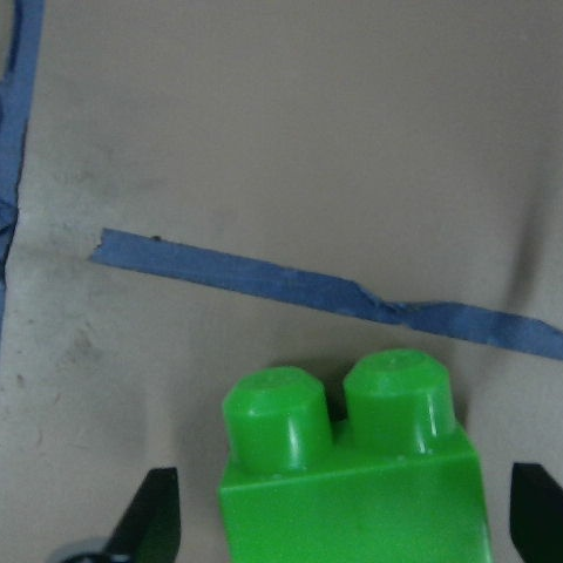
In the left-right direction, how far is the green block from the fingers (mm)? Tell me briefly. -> Taken left-right from the claw, the green block is located 6 mm right.
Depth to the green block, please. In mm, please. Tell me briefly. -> The distance from the camera to the green block is 128 mm.
